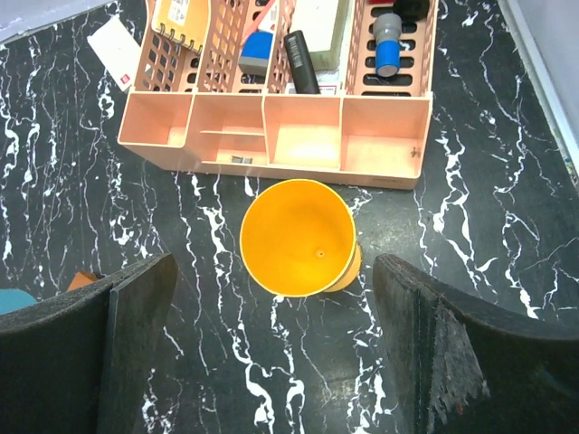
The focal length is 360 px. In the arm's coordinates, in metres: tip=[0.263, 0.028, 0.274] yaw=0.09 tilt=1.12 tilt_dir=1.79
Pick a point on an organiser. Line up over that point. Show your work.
Organiser: pixel (202, 117)
Spot straight below the gripper: (336, 285)
Gap right in the picture ~ -0.135 m
Gap up in the picture ~ 0.182 m
Picture right, in the arm's axes = (cos(yaw), sin(yaw)) = (cos(0.09), sin(0.09)) = (0.996, 0.090)
Picture up, in the arm's axes = (-sin(yaw), cos(yaw)) = (-0.090, 0.996)
Move = gap right * picture right + gap up * picture up = -0.135 * (0.996, 0.090) + 0.182 * (-0.090, 0.996) = (-0.151, 0.169) m
Goal = tip + move = (0.263, 0.028) + (-0.151, 0.169) = (0.112, 0.197) m
Distance to move = sqrt((-0.151)**2 + 0.169**2) = 0.227 m
Lined up to begin with (within 0.02 m)? 0.227 >= 0.02, so no
